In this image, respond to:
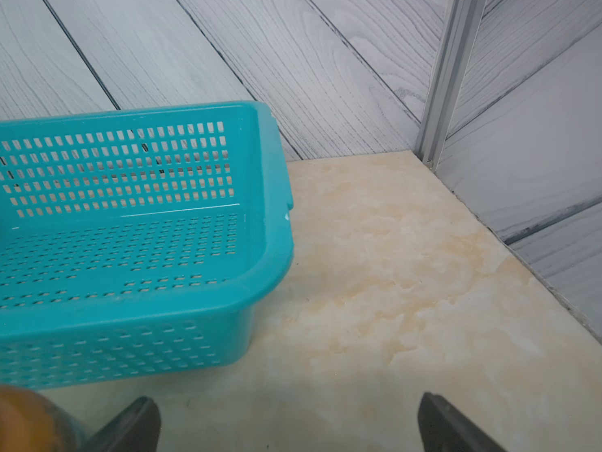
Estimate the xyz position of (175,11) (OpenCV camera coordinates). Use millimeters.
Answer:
(-149, -234, 331)

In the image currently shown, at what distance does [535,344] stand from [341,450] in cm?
15.6

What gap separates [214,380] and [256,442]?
45mm

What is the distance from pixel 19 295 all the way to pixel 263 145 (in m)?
0.248

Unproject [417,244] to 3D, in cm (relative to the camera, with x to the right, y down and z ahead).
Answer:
(11.5, 1.8, 27.6)

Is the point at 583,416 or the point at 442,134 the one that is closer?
the point at 583,416

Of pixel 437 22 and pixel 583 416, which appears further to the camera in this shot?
pixel 437 22

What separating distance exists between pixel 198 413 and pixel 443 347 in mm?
169

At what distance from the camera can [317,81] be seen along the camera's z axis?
384 millimetres

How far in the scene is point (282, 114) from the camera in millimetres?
401

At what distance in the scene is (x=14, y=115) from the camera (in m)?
0.374

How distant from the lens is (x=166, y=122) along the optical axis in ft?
0.953

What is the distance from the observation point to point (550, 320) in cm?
21.0

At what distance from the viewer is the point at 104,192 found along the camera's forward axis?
30.4 centimetres

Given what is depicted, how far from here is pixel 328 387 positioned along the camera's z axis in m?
0.171

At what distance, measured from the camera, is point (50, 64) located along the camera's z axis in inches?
13.67

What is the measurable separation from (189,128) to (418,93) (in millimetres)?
315

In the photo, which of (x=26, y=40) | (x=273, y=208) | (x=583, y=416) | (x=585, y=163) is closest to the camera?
(x=273, y=208)

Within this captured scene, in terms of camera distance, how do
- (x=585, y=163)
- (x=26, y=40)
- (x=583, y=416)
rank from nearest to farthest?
(x=583, y=416)
(x=585, y=163)
(x=26, y=40)

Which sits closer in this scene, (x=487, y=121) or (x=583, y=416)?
(x=583, y=416)

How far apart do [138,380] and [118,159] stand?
223 millimetres

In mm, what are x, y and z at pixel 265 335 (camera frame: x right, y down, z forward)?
(-27, 77, 198)

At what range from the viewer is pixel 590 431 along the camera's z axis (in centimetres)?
15.5
